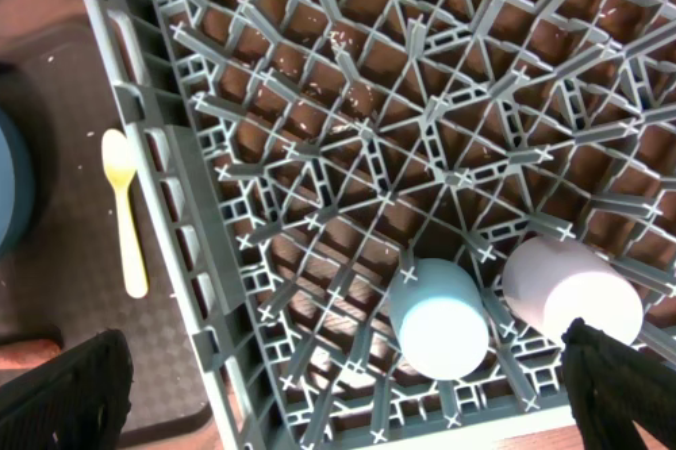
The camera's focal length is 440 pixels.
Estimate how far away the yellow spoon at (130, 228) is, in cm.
41.6
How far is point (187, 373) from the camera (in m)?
0.425
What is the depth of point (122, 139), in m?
0.407
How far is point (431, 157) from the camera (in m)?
0.367
